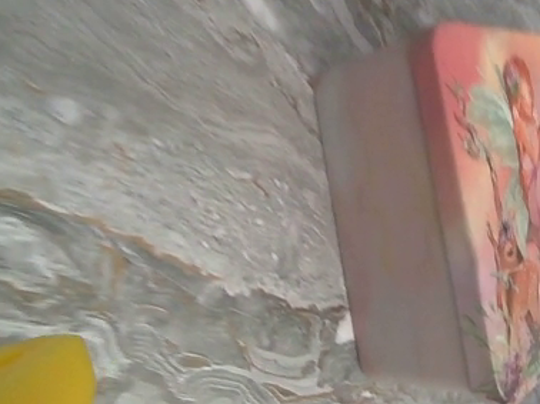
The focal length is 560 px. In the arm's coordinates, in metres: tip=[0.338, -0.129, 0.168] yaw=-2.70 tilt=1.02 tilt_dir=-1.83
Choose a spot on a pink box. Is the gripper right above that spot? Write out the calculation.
Pink box: at (490, 209)
Spot straight below the gripper: (44, 334)
Gap right in the picture ≈ 0.158 m
Gap up in the picture ≈ 0.054 m
Picture right, in the arm's axes = (cos(yaw), sin(yaw)) = (cos(-2.70), sin(-2.70)) = (-0.904, -0.427)
Picture up, in the arm's axes = (-sin(yaw), cos(yaw)) = (0.427, -0.904)
Move = gap right × picture right + gap up × picture up = 0.158 × (-0.904, -0.427) + 0.054 × (0.427, -0.904) = (-0.120, -0.116) m
Goal = tip + move = (0.338, -0.129) + (-0.120, -0.116) = (0.218, -0.245) m
Length of the move = √((-0.120)² + (-0.116)²) = 0.167 m
Lined up (within 0.02 m)? 0.167 ≥ 0.02, so no
